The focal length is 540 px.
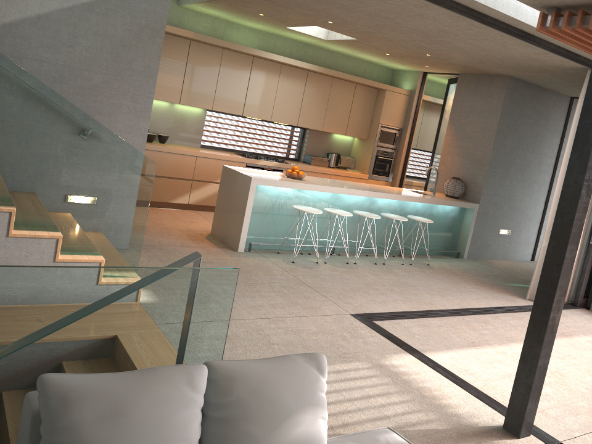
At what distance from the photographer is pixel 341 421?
10.8ft

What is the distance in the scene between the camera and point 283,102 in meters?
8.83

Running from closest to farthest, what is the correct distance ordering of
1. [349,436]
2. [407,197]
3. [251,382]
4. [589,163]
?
1. [251,382]
2. [349,436]
3. [589,163]
4. [407,197]

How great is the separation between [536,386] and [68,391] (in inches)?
115

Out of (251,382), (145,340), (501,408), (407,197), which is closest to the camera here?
(251,382)

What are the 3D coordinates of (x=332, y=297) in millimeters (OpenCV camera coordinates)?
(358, 744, 5489)

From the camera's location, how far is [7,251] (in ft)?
12.5

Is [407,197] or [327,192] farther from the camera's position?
[407,197]

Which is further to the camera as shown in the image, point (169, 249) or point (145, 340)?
point (169, 249)

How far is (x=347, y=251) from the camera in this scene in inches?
299

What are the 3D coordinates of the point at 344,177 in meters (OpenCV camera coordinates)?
(0.86, -0.79, 9.62)

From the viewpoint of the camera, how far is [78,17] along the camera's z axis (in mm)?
4871

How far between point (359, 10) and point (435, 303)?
3.30 meters

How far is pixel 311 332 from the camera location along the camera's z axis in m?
4.50

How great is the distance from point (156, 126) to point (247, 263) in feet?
10.8

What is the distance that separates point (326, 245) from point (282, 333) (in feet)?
8.27

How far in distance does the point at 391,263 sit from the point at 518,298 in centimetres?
164

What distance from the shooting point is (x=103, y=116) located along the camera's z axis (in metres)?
5.23

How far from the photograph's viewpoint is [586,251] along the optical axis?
7.16 metres

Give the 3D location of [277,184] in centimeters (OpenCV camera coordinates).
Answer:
(-22, -45, 649)

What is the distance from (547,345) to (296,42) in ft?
23.0

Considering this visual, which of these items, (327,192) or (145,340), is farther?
(327,192)

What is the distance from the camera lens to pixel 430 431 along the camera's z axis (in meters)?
3.36
